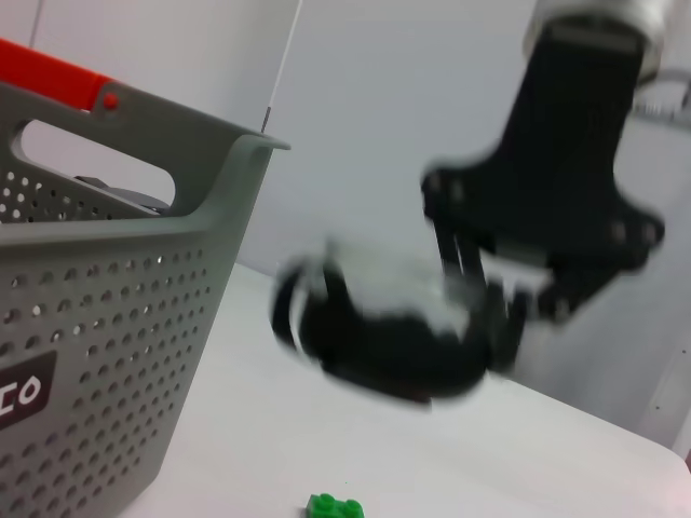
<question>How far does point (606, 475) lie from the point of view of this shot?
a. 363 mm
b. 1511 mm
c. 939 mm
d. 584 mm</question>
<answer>d.</answer>
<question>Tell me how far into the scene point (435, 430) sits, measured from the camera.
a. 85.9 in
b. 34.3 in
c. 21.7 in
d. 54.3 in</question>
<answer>c.</answer>
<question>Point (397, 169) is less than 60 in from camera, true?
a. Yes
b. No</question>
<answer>a.</answer>
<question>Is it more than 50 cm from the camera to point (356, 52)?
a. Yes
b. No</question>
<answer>a.</answer>
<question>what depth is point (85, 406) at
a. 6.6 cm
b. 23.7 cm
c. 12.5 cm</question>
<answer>b.</answer>
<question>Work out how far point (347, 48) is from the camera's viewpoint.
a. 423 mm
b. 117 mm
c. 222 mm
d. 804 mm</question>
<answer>d.</answer>
